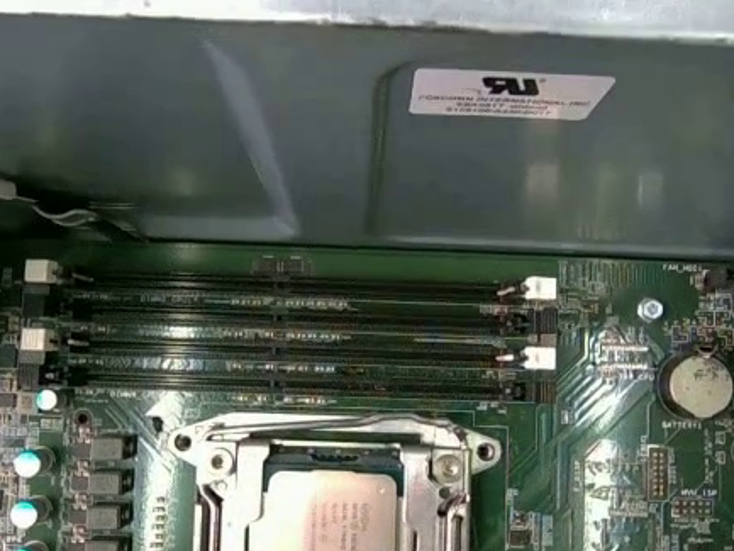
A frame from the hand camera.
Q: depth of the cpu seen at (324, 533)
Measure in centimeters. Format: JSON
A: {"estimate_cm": 19.4}
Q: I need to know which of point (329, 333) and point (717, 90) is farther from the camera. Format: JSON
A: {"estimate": "point (329, 333)"}
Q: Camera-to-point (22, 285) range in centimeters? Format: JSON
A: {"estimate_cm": 19.8}
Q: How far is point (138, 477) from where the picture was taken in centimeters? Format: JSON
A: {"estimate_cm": 20.3}
